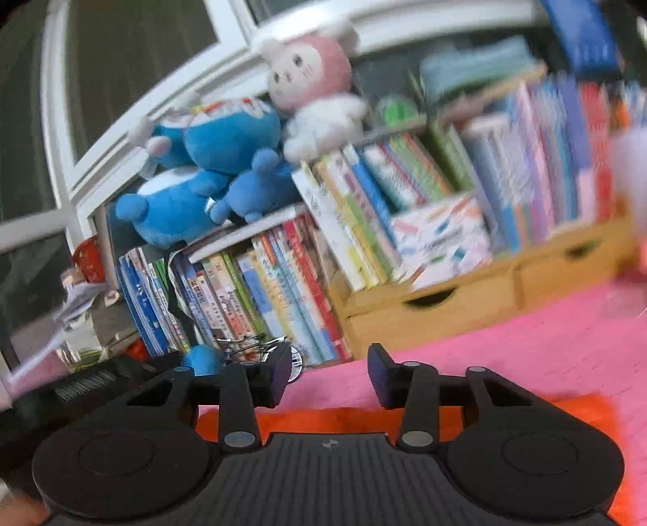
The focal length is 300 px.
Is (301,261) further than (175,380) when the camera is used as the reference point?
Yes

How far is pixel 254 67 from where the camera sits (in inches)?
19.09

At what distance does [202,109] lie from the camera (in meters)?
0.403

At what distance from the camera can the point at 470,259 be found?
1.165 ft

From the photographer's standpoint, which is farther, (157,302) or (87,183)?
(87,183)

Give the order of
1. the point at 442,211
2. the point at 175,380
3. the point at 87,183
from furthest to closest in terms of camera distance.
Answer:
the point at 87,183 > the point at 442,211 > the point at 175,380

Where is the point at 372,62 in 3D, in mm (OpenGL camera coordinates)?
(80, 407, -464)

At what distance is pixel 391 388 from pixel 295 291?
35.9cm

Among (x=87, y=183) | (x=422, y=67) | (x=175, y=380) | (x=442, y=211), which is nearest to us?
(x=175, y=380)

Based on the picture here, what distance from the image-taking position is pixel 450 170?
38.9 centimetres

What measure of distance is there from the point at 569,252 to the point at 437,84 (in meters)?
0.319

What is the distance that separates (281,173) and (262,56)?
0.903ft

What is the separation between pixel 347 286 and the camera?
1.503 feet

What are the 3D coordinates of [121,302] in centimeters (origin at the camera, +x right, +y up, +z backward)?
(-39.7, -4.4, -48.1)

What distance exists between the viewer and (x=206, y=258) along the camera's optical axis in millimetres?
455

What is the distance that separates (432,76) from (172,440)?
53.3 centimetres

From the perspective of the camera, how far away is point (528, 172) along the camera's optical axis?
324 millimetres

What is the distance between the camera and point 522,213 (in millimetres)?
340

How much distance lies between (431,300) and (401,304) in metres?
0.041

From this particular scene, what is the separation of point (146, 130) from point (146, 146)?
3.6 centimetres

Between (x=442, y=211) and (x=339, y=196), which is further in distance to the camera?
(x=339, y=196)

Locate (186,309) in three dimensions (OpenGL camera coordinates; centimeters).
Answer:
(-24.3, -5.1, -47.3)

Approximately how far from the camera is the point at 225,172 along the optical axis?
1.407 feet
